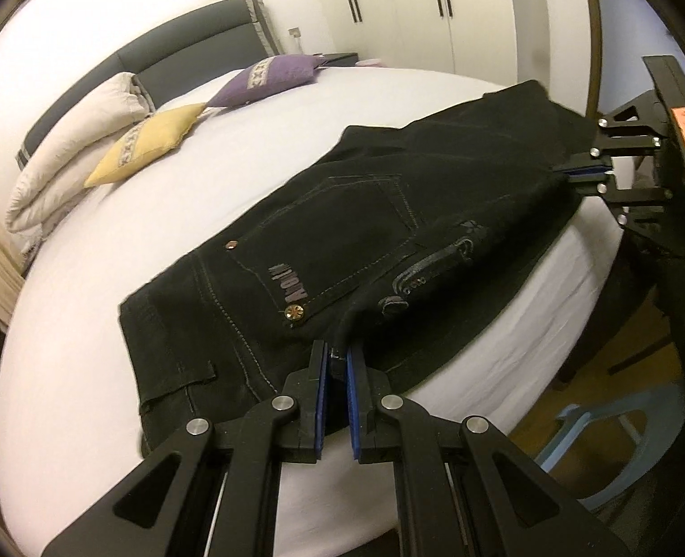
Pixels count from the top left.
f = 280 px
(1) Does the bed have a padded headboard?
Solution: Yes, it does.
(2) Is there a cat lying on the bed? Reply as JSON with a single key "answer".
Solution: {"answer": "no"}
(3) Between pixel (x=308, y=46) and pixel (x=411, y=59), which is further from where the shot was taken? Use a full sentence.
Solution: Of pixel (x=411, y=59) and pixel (x=308, y=46), the more distant from the viewpoint is pixel (x=308, y=46).
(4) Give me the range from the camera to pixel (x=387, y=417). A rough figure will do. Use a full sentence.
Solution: The camera sees pixel (x=387, y=417) at a depth of 74 mm.
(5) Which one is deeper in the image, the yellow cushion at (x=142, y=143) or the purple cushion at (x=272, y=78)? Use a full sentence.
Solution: Comparing the yellow cushion at (x=142, y=143) and the purple cushion at (x=272, y=78), the more distant object is the purple cushion.
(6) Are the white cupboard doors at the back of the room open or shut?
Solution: The white cupboard doors are shut.
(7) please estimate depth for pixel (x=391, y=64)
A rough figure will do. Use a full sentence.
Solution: The estimated depth of pixel (x=391, y=64) from the camera is 1844 mm.
